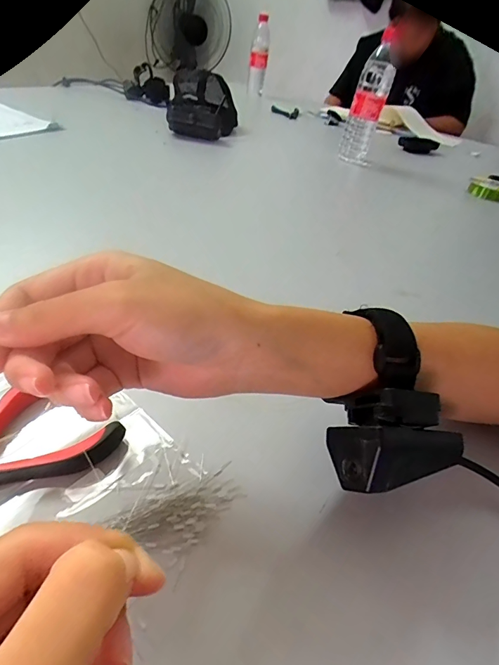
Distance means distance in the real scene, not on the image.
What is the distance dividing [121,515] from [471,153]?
1.330 metres

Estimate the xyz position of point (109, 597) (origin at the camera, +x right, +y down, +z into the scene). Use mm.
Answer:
(-32, 61, 89)

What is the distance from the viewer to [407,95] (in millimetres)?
1643

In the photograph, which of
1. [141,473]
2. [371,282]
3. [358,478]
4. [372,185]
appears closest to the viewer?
[358,478]

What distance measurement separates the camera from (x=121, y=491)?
20.8 cm

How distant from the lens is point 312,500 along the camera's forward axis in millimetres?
217

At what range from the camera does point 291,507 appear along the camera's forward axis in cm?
21.4

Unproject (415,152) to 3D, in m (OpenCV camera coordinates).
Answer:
(0.446, -0.483, 1.051)

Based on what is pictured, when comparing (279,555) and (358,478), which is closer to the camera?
(358,478)

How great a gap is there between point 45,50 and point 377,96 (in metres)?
1.829

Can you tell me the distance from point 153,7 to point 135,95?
1.562 meters

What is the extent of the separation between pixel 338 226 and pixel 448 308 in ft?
1.070

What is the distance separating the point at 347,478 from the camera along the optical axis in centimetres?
18.1

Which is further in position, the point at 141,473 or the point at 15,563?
the point at 141,473

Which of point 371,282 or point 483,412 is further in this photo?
point 371,282

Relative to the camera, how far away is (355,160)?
0.839 m

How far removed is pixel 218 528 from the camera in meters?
0.200

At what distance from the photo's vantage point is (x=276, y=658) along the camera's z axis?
6.61 inches

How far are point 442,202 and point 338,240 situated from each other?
0.959 feet

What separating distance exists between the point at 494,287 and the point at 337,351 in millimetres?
731

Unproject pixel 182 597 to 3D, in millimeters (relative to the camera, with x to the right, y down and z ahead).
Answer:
(-30, 119, 175)

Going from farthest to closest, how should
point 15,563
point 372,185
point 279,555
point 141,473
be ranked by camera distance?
point 372,185, point 141,473, point 279,555, point 15,563

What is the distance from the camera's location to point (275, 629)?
176mm
